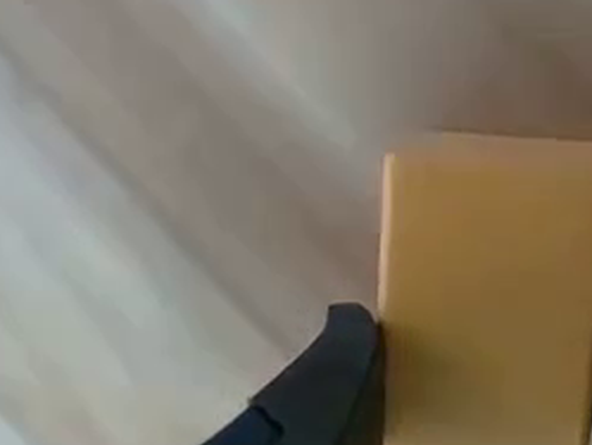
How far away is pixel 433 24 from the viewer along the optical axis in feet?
0.386

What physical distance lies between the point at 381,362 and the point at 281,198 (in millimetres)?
46

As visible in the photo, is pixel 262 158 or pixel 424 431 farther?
pixel 262 158

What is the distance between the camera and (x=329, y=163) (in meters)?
0.128

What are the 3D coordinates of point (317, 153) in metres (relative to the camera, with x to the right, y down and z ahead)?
(0.004, -0.011, 0.128)

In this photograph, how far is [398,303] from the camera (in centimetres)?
9.6

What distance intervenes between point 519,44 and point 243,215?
0.178 feet

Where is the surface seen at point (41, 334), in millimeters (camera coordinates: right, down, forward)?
(-47, 21, 153)

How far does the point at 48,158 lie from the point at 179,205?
2.6 centimetres

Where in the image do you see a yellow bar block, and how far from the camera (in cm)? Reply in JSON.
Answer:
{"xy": [498, 324], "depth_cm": 9.3}

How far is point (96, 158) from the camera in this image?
0.465ft

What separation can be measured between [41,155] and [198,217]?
0.102 feet

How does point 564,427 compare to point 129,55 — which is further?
point 129,55

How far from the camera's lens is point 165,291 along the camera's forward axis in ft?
0.469

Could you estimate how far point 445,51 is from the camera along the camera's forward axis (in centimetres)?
11.8

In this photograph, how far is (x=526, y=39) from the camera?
11.4 centimetres

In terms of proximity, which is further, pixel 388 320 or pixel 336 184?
pixel 336 184

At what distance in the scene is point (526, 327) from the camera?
0.092 metres
